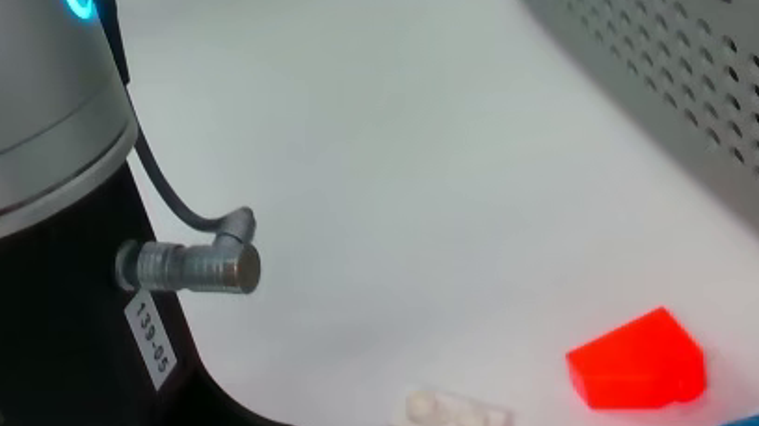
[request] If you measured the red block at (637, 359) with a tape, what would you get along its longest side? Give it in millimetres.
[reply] around 34 mm
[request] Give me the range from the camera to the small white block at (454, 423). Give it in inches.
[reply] around 12.6 in
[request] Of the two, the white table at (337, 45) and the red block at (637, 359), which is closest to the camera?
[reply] the red block
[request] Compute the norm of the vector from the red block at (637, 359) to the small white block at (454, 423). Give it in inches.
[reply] around 2.1 in
